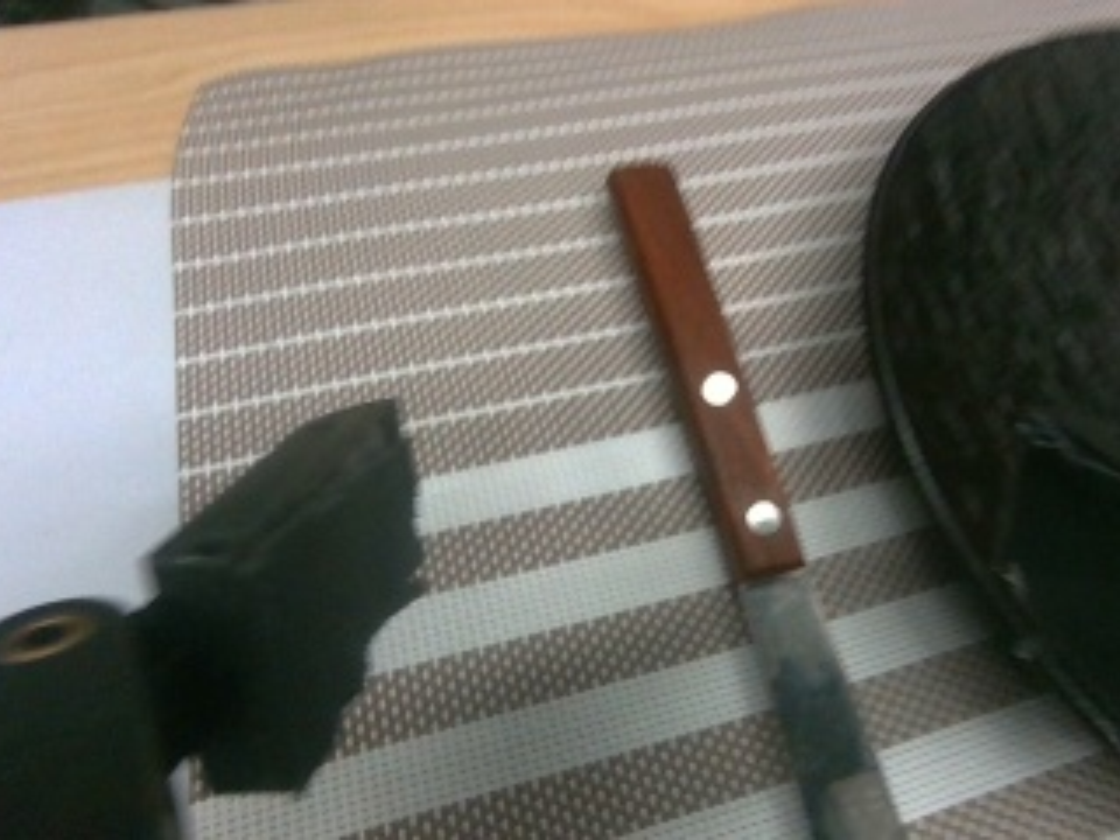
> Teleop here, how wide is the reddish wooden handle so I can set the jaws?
Just about 0.5 inches.
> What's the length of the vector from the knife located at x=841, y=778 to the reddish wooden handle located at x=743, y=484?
approx 2.0 inches
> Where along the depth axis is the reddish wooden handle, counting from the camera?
Somewhere near 5.4 inches.
